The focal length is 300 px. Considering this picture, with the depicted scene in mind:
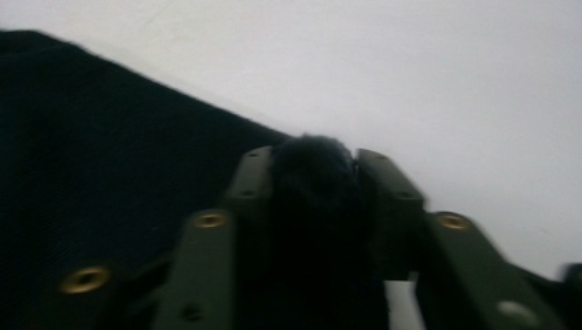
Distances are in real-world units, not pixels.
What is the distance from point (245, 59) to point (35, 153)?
0.10 metres

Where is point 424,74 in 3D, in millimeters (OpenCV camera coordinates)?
(64, -43, 142)

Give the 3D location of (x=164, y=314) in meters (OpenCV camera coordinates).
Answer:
(-0.021, 0.024, 0.048)

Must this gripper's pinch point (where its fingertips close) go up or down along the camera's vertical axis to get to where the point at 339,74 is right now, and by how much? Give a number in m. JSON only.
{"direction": "up", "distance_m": 0.051}

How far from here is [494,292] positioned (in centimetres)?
5.1

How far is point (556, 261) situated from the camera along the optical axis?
0.09 metres

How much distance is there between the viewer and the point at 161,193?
0.352 feet

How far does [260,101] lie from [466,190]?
0.10 m

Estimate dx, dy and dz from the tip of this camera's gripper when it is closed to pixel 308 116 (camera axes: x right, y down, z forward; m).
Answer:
(-0.001, -0.029, 0.024)

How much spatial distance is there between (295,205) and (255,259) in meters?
0.02

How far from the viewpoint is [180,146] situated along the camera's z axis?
0.12 metres

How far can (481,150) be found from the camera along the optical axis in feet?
0.38

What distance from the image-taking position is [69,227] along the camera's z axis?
99mm

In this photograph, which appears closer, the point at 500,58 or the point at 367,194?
the point at 367,194

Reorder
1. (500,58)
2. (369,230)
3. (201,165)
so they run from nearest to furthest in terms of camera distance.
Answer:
(369,230), (201,165), (500,58)

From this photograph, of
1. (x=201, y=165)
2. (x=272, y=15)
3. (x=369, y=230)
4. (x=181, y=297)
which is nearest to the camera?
(x=181, y=297)

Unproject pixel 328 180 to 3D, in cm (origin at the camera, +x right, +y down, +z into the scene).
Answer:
(1.1, 0.5, 8.5)

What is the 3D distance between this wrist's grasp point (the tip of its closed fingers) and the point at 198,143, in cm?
4.9

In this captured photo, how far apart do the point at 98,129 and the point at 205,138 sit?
0.05m

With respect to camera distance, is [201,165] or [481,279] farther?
[201,165]

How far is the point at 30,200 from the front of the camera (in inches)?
4.16

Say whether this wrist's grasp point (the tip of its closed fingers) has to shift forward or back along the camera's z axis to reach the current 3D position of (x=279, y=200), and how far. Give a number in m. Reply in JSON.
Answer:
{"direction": "back", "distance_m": 0.028}

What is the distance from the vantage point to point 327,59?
155 millimetres

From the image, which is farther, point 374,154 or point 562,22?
point 562,22

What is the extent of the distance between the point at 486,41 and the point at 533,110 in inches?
1.84

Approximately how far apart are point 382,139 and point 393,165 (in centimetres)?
3.9

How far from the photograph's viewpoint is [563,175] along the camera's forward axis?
0.352ft
